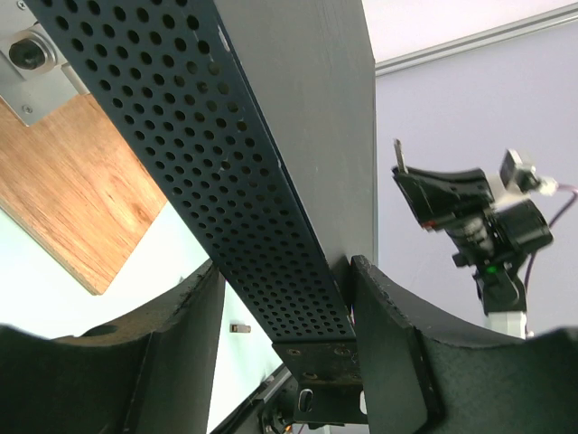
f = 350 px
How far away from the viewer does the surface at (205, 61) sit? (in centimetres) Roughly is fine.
About 8 cm.
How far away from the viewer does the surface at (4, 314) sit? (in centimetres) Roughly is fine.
About 30 cm.
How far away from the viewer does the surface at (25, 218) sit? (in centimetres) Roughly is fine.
About 32 cm.
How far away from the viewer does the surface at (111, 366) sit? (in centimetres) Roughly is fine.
About 5 cm.
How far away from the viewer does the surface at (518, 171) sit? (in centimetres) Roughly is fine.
About 44 cm.
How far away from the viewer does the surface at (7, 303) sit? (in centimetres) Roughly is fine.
About 30 cm.
